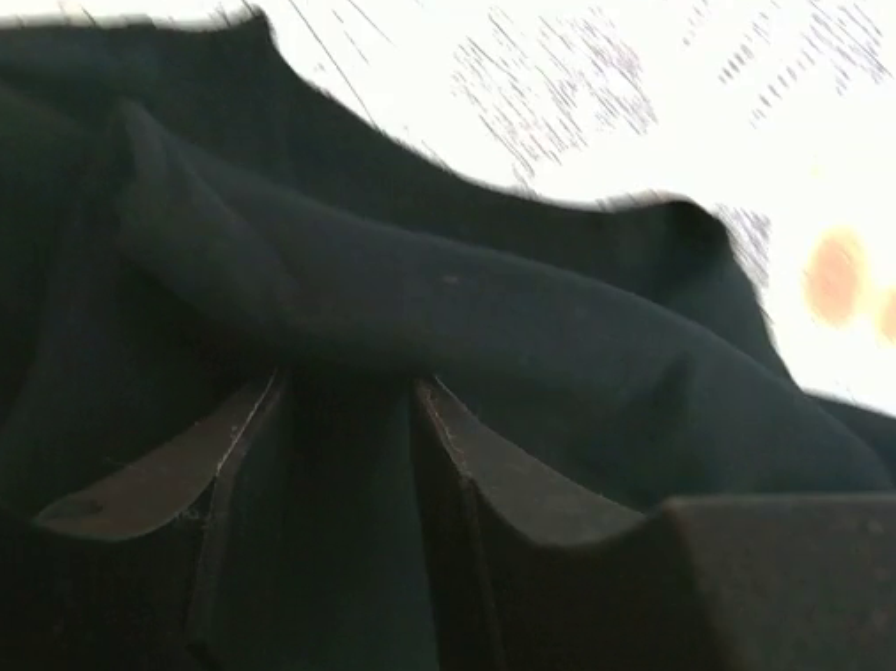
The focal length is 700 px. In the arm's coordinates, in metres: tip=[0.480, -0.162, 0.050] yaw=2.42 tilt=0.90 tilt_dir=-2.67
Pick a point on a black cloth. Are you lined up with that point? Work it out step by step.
Black cloth: pixel (114, 222)
Spot straight below the gripper: (344, 382)
Gap right in the picture ~ -0.045 m
Gap up in the picture ~ 0.033 m
Picture right, in the arm's axes = (cos(yaw), sin(yaw)) = (cos(2.42), sin(2.42)) = (-0.751, 0.661)
Picture up, in the arm's axes = (-sin(yaw), cos(yaw)) = (-0.661, -0.751)
Move = gap right * picture right + gap up * picture up = -0.045 * (-0.751, 0.661) + 0.033 * (-0.661, -0.751) = (0.012, -0.055) m
Goal = tip + move = (0.480, -0.162) + (0.012, -0.055) = (0.492, -0.217) m
Length of the move = sqrt(0.012**2 + (-0.055)**2) = 0.056 m
Lined up (within 0.02 m)? 0.056 >= 0.02, so no
